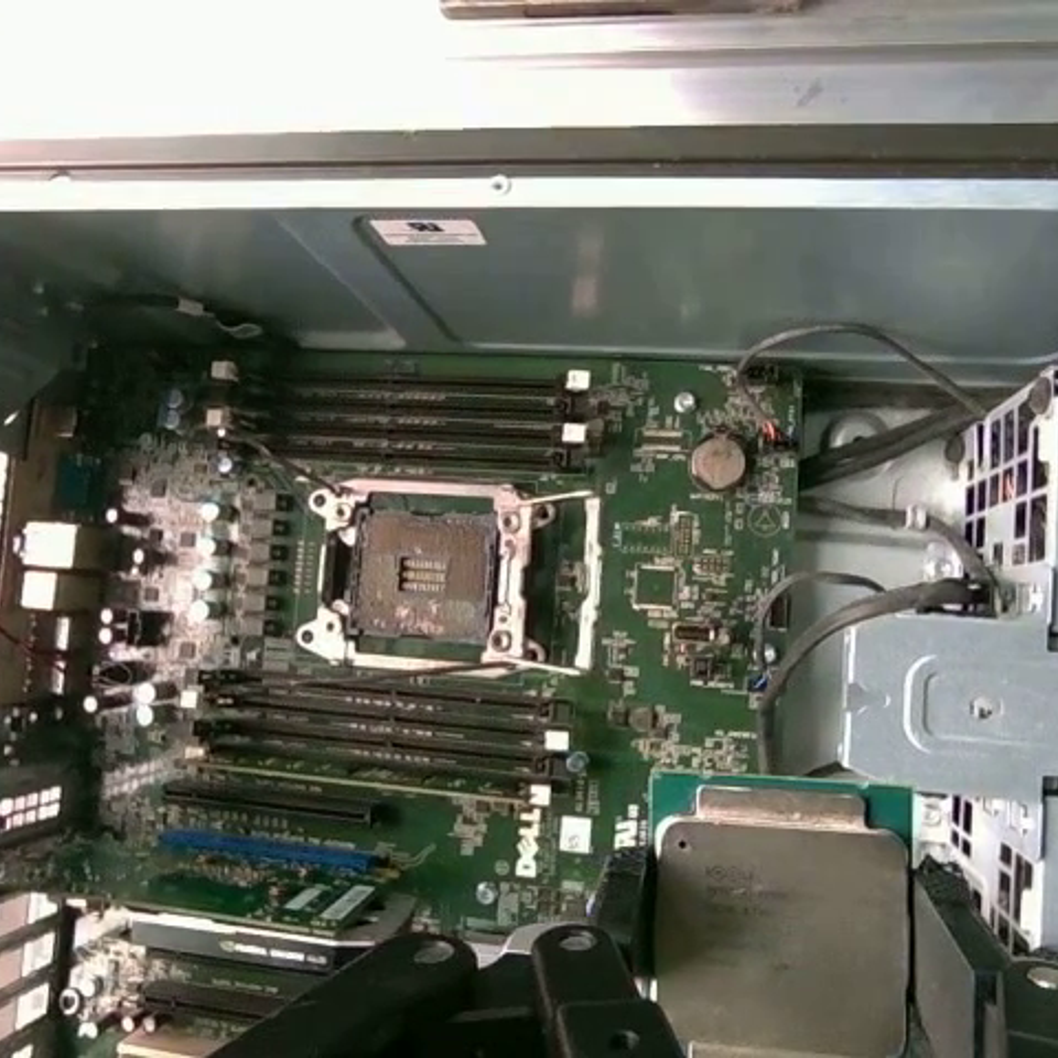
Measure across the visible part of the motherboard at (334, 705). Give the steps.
True span: about 26.5 cm
Endpoints: (81, 697), (753, 719)
Span in the image = sqrt((753 - 81)^2 + (719 - 697)^2) = 672 px
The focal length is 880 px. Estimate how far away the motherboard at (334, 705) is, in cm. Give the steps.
Distance from the camera = focal length * true span / span in the image = 880 * 26.5 / 672 = 34.7 cm
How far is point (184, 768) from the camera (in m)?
0.352
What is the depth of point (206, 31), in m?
0.403
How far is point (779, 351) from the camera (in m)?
0.313
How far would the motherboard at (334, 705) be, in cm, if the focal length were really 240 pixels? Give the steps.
Distance from the camera = focal length * true span / span in the image = 240 * 26.5 / 672 = 9.5 cm
